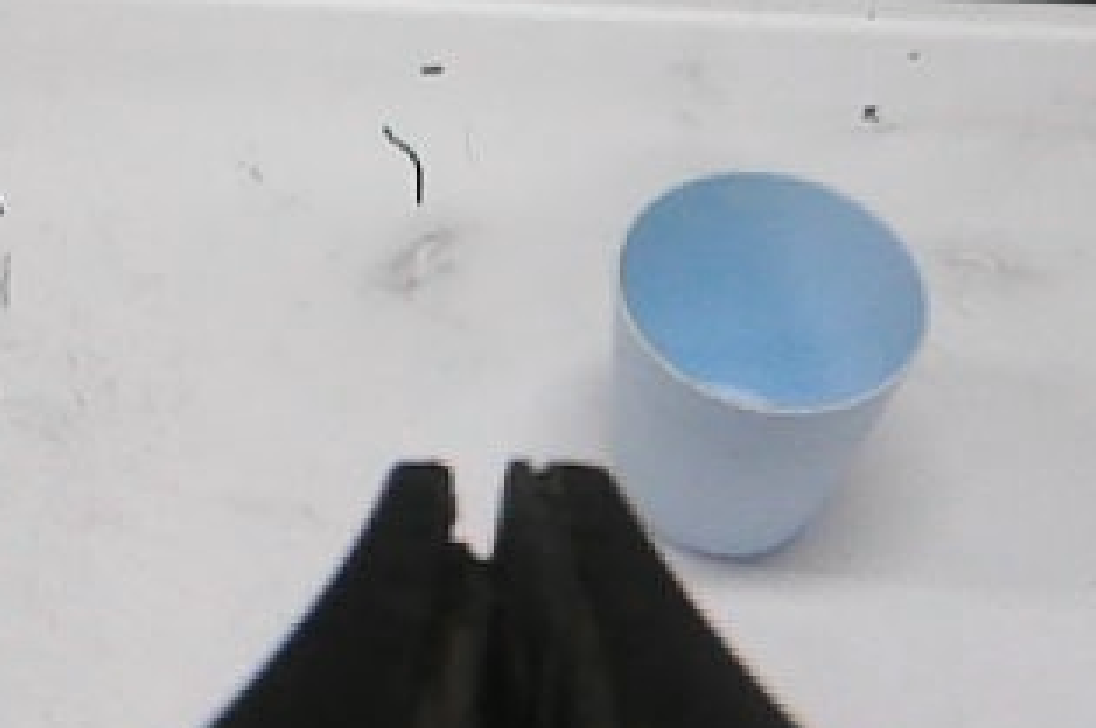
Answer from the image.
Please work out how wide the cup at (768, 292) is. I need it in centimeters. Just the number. 7.4
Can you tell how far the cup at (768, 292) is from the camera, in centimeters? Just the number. 46.0
